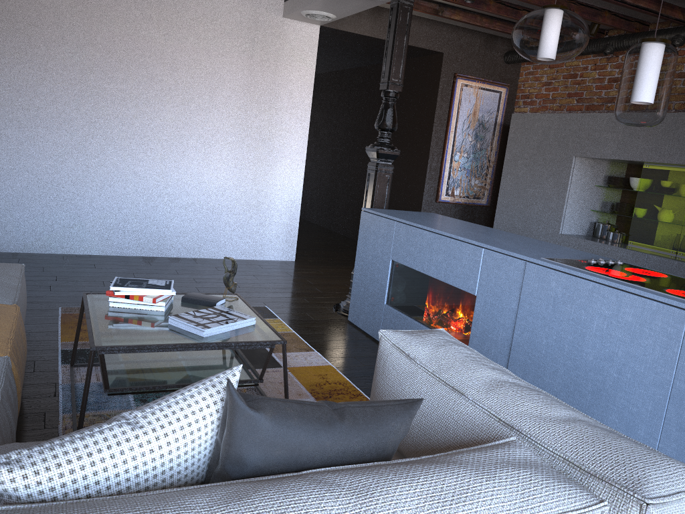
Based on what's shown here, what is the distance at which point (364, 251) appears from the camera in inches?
162

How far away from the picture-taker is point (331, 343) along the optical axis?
150 inches

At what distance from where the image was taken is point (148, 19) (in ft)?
17.3

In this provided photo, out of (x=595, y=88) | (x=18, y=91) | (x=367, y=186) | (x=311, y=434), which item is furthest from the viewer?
(x=595, y=88)

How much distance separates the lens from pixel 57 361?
3.01 m

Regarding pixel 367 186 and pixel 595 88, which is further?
pixel 595 88

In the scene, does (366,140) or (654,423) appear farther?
(366,140)

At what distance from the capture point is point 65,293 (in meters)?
4.19

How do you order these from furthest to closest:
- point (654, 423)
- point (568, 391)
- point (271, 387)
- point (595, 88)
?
point (595, 88), point (271, 387), point (568, 391), point (654, 423)

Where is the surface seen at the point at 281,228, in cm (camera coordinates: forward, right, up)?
(624, -64, 34)

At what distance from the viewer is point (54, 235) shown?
533 centimetres

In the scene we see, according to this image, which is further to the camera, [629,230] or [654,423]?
[629,230]

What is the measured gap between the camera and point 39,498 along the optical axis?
91 cm

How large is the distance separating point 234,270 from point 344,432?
1.90 metres

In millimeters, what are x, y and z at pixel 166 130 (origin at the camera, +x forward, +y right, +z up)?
(5537, -1645, 1213)

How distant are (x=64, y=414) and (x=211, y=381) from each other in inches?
64.1

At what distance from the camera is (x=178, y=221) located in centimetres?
576

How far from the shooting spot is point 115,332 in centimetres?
234

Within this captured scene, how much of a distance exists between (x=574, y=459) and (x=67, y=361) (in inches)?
101

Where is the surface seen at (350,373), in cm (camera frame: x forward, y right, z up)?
(333, 5, -63)

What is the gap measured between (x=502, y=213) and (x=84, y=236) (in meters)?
4.15

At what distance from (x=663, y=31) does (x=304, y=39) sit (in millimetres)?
3258

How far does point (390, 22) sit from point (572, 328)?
2.76 metres
